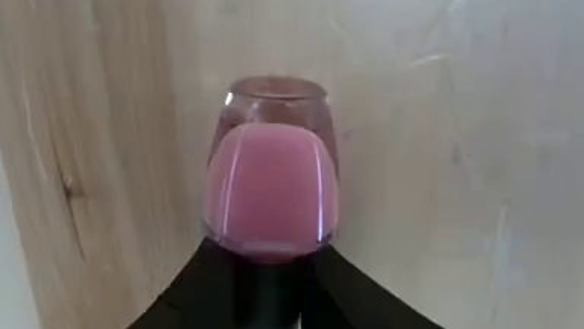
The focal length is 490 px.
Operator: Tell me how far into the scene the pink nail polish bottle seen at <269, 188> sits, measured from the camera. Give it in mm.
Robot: About 86mm.
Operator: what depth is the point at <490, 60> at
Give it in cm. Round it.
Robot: The point at <490, 60> sits about 8cm away.
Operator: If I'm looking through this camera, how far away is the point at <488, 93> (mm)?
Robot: Roughly 86mm from the viewpoint.
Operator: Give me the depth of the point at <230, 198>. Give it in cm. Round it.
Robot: About 9cm.
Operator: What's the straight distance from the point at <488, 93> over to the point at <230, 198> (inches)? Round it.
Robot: Estimated: 2in.
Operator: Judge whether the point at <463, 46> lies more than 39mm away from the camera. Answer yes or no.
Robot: Yes
